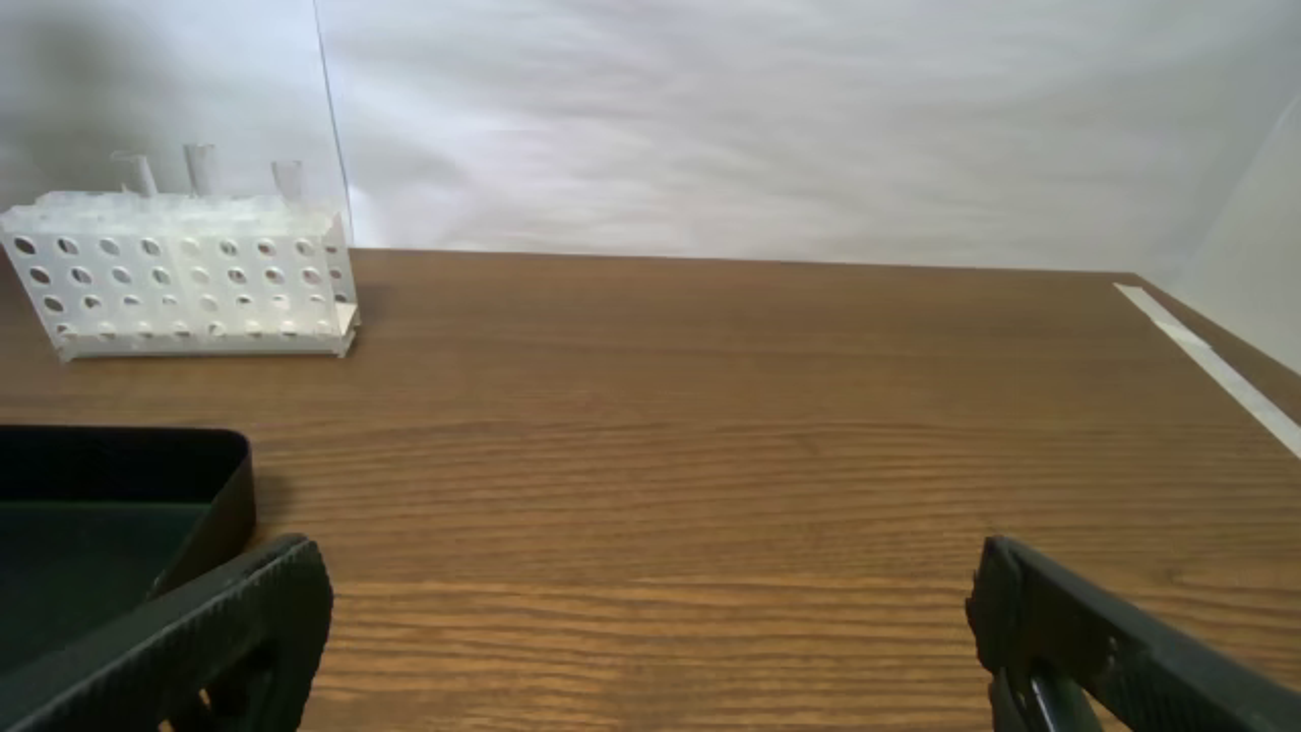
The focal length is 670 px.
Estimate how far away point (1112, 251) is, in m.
0.661
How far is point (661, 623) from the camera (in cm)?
29.0
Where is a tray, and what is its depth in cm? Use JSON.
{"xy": [112, 519], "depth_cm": 31.3}
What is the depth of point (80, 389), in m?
0.402
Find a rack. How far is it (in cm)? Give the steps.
Position in the image: (183, 275)
Endpoints: (176, 196), (179, 353)
Apparent size = sqrt((179 - 176)**2 + (353 - 196)**2) = 157 px
Physical size ~ 10.1 cm
Distance from the camera = focal length * physical size / apparent size = 670 * 10.1 / 157 = 43.1 cm
